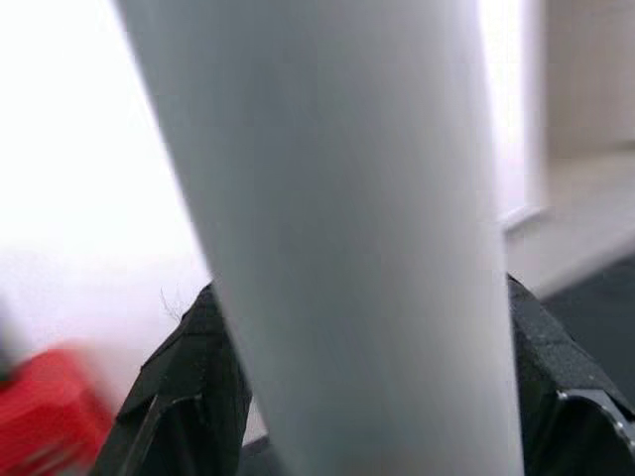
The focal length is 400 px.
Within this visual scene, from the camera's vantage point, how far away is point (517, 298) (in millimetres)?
73

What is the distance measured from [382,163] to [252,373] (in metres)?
0.037

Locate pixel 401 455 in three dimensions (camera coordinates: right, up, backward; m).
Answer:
(0.012, -0.032, -0.057)

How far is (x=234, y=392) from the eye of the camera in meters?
0.073

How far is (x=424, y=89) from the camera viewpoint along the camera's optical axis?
0.145 feet

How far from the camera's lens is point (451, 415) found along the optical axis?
0.182ft

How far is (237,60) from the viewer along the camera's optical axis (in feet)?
0.135

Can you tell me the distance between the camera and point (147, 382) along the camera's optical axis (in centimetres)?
6.4

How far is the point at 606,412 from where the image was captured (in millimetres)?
58

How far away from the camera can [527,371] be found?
2.51 inches

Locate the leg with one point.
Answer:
[347, 239]

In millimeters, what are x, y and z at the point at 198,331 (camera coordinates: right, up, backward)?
(-21, -18, -71)

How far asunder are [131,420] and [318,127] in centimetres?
5.2

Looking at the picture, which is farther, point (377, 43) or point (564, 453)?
point (564, 453)

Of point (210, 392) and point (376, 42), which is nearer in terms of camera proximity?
point (376, 42)

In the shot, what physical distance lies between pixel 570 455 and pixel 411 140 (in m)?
0.057
